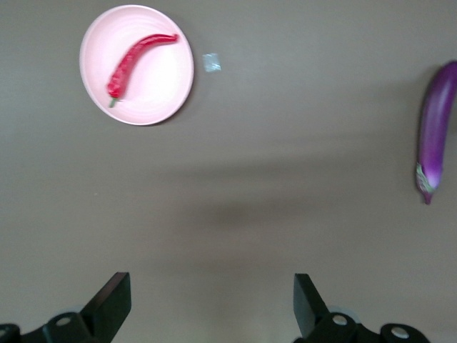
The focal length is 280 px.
which way to nudge the arm for the pink plate at <161, 80>, left or right
Reply in plain English.
It's left for the pink plate at <161, 80>.

would 60 centimeters of forward travel leave the gripper short of the pink plate at <161, 80>
Write 1 for yes and 0 for no.
0

In camera terms, does the TCP go up or down to point at the pink plate at <161, 80>? Reply in plain English.
It has to go up to point at the pink plate at <161, 80>.

